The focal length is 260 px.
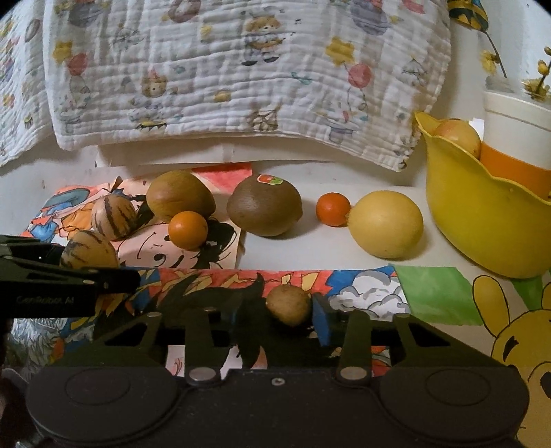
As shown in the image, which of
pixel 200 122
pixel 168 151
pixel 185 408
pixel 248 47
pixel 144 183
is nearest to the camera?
pixel 185 408

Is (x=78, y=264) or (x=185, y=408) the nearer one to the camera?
(x=185, y=408)

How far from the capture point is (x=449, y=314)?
0.503ft

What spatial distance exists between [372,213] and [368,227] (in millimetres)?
12

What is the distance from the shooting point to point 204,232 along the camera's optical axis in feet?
0.713

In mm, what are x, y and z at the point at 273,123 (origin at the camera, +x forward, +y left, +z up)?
(247, 6, 117)

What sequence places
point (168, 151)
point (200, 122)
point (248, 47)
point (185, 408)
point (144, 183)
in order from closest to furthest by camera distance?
1. point (185, 408)
2. point (248, 47)
3. point (200, 122)
4. point (168, 151)
5. point (144, 183)

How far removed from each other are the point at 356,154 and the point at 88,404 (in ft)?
0.952

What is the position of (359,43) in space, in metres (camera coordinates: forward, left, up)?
(0.184, -0.076, 0.184)

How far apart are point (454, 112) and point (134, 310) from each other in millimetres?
390

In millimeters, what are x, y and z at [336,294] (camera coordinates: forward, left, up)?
(177, -41, -40)

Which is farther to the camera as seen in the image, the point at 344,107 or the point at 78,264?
the point at 344,107

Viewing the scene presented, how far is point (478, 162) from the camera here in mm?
123

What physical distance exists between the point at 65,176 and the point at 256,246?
374 mm

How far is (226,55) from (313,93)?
0.316ft

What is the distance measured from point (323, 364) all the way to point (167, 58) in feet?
0.996

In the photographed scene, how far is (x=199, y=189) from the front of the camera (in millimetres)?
234

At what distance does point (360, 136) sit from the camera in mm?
244

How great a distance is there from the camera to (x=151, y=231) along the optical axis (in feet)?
0.813

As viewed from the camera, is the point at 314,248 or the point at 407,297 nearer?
the point at 407,297

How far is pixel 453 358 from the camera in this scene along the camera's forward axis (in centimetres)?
5.4

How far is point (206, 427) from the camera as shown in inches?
1.52

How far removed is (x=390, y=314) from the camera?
15.8 centimetres
